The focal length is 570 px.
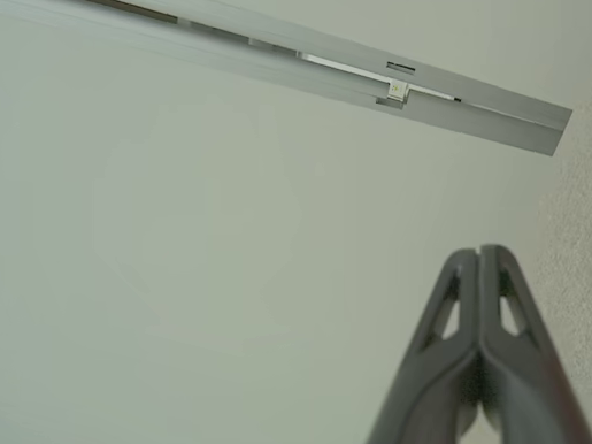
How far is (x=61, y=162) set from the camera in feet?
2.978

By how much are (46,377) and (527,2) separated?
104.5cm

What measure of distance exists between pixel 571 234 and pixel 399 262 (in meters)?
0.574

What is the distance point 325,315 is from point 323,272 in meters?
0.093

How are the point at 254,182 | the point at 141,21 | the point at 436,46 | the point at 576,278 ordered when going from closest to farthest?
the point at 576,278, the point at 436,46, the point at 141,21, the point at 254,182

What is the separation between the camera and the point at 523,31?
0.651 meters

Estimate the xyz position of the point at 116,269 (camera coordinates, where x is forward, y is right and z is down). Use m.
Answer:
(1.000, -0.271, 0.075)

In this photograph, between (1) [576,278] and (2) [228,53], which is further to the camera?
(2) [228,53]

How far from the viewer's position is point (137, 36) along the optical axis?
30.50 inches

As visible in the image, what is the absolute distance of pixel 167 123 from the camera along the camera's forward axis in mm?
837

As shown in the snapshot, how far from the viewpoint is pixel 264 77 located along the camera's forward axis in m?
0.769

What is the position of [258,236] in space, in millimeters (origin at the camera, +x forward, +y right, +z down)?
(912, -53, 22)

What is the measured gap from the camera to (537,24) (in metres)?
0.642

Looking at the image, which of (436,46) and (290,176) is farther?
(290,176)

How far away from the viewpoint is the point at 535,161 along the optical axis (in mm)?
745

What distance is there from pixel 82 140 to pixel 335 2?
0.409 metres

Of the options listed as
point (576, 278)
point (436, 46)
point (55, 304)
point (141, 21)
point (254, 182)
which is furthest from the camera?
point (55, 304)

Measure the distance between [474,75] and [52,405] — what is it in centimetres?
100.2

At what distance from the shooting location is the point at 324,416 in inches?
44.13

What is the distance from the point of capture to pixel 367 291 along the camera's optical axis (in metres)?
0.933

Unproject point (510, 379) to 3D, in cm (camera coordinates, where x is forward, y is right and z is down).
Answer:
(7.3, 2.9, 2.2)

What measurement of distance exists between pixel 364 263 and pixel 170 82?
1.228ft

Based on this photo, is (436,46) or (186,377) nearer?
(436,46)
